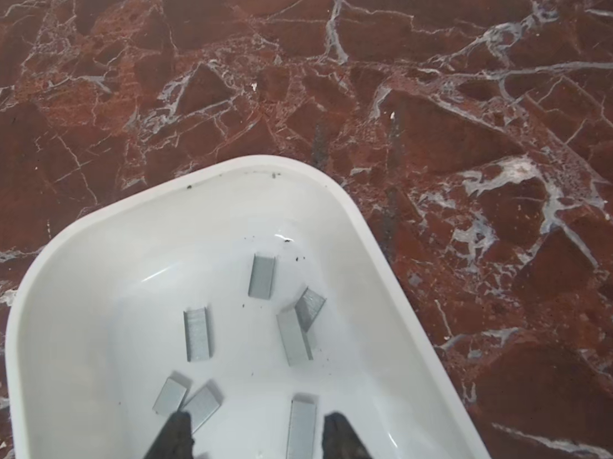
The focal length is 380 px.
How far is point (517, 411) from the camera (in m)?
0.198
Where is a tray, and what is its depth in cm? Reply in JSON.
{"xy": [79, 295], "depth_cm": 19.4}
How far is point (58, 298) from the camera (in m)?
0.181
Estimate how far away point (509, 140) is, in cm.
25.6
